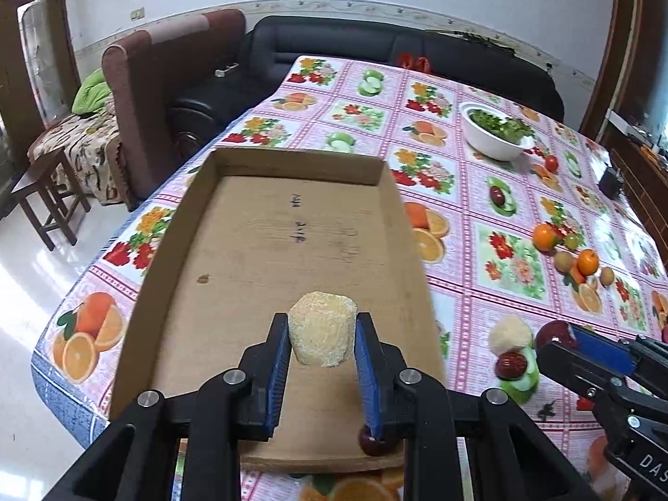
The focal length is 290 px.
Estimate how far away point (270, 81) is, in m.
1.39
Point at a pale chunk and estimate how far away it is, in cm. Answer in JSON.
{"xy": [324, 319], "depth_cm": 11.2}
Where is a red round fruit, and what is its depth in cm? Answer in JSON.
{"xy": [512, 364], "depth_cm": 18.3}
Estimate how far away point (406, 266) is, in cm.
24.0
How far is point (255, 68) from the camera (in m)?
1.39
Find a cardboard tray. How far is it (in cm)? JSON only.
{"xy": [266, 228], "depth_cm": 28.0}
